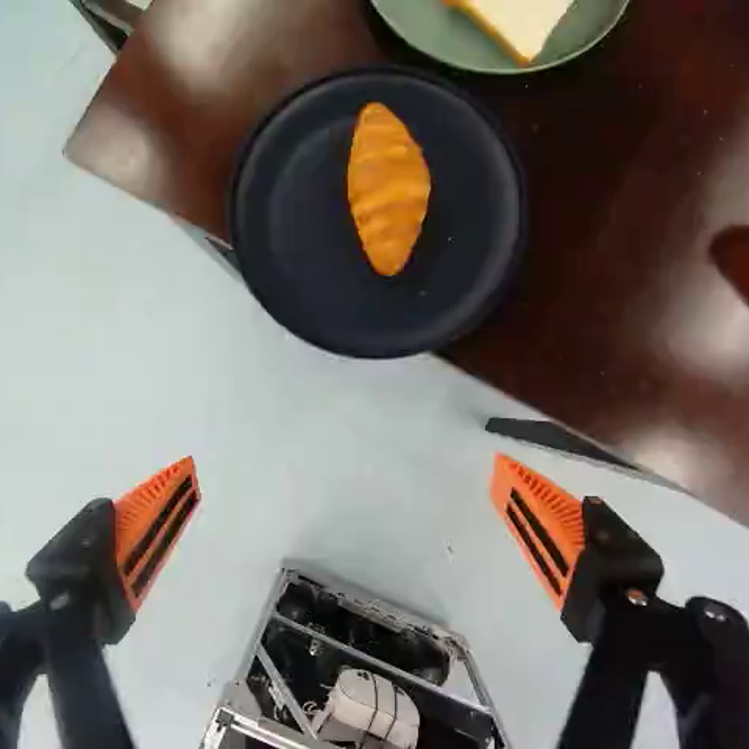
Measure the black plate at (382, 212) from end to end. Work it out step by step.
Actual size ≈ 26.0 cm
Edge pixels: (230, 212), (523, 212)
Size in pixels = 523 - 230 = 293 px
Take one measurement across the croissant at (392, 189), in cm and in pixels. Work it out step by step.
Actual size ≈ 6.7 cm
Edge pixels: (348, 189), (429, 189)
Size in pixels = 429 - 348 = 81 px
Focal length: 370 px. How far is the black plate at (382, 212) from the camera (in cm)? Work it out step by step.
Distance = focal length · actual size / size in pixels = 370 · 26.0 / 293 = 32.8 cm
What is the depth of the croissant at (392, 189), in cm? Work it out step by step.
Distance = focal length · actual size / size in pixels = 370 · 6.7 / 81 = 30.6 cm
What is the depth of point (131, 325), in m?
1.087
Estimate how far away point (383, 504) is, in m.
1.055
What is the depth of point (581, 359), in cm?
33.8
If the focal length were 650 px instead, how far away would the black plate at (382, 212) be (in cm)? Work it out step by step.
Distance = focal length · actual size / size in pixels = 650 · 26.0 / 293 = 57.7 cm
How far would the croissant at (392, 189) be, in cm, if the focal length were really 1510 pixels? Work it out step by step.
Distance = focal length · actual size / size in pixels = 1510 · 6.7 / 81 = 124.9 cm
